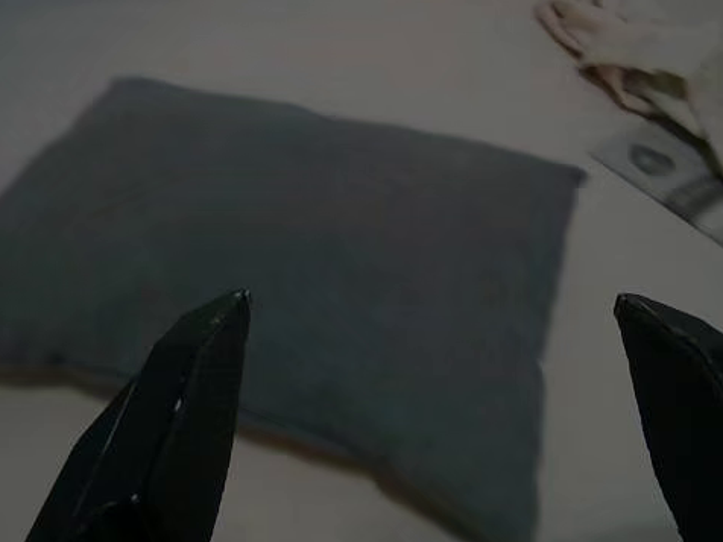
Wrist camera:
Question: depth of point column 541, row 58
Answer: about 72.2 cm

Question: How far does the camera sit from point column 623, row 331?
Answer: about 11.2 cm

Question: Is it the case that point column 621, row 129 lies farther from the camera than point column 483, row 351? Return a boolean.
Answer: true

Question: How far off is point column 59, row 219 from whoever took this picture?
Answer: about 39.5 cm

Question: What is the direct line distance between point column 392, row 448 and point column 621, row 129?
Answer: about 46.6 cm

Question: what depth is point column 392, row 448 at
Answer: about 31.6 cm

